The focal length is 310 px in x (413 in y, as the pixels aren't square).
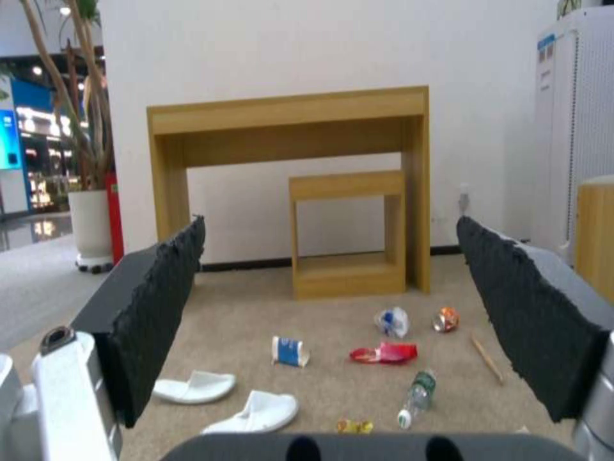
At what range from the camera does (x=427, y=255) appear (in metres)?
1.539

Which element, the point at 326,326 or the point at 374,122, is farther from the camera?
the point at 374,122

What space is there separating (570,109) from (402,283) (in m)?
1.074

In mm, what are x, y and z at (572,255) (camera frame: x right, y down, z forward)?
(1388, 100, 1614)

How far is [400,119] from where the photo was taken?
1.793 metres

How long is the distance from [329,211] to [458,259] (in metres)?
0.893

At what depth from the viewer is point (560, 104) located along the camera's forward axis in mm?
1606

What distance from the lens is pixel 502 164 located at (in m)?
2.146

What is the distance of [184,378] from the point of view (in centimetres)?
104.1

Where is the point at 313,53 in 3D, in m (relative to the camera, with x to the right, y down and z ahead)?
(0.040, -0.875, 2.051)

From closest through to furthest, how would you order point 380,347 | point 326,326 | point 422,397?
point 422,397, point 380,347, point 326,326

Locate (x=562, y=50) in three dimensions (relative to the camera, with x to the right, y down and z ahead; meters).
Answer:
(1.308, -0.687, 1.581)

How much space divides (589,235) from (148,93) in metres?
2.532

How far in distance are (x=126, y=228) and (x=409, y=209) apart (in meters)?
1.874

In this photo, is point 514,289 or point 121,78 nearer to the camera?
point 514,289

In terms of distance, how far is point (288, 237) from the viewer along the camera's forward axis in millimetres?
2177

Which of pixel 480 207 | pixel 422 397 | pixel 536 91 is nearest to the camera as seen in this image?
pixel 422 397

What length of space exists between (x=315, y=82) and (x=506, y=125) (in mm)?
1332

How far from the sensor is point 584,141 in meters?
1.572

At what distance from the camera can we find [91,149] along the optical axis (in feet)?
7.767

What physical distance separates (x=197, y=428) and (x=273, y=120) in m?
1.046

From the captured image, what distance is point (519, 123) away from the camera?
211.7 cm

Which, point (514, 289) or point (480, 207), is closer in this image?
point (514, 289)
